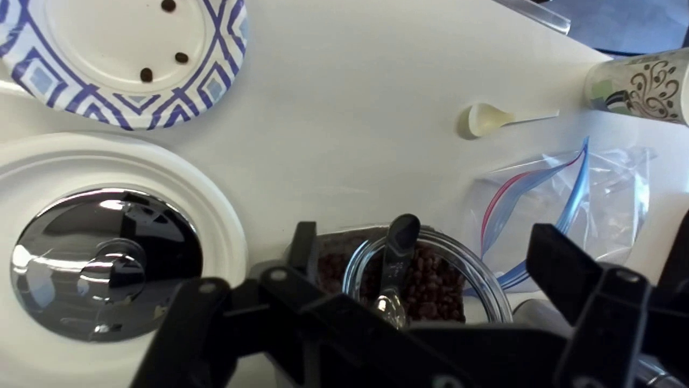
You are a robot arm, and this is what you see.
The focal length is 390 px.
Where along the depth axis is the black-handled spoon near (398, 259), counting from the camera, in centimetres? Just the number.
28.8

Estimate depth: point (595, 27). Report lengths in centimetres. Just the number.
165.7

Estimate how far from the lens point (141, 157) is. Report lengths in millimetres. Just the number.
295

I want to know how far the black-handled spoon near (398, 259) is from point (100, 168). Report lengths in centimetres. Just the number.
23.0

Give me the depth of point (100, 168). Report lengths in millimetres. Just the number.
293

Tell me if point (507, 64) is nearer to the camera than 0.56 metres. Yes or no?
Yes.

